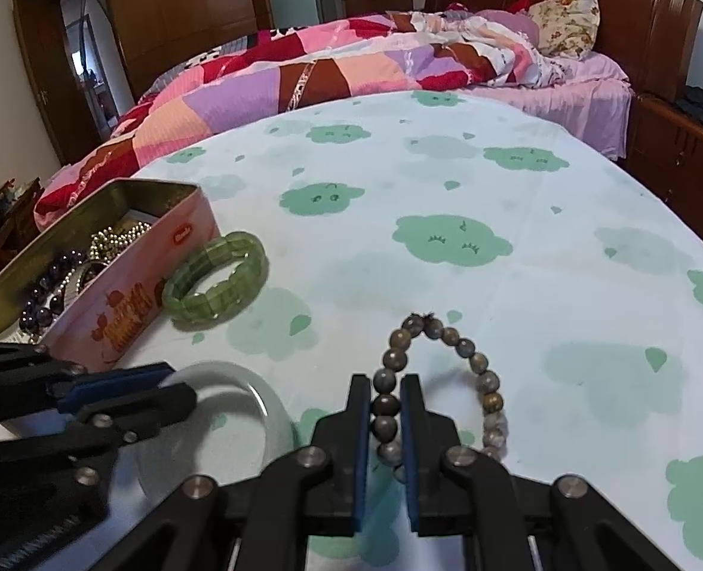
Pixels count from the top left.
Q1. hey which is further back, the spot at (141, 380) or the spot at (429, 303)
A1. the spot at (429, 303)

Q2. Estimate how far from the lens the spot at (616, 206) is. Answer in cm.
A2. 20.1 cm

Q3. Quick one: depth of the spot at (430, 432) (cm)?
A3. 8.9 cm

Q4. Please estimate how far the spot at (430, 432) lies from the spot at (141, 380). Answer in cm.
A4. 12.1 cm

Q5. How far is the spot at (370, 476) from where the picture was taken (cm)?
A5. 12.3 cm

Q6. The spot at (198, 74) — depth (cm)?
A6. 94.8 cm

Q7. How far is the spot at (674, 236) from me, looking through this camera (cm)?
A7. 17.1 cm

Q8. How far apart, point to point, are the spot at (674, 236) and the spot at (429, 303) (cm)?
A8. 17.9 cm

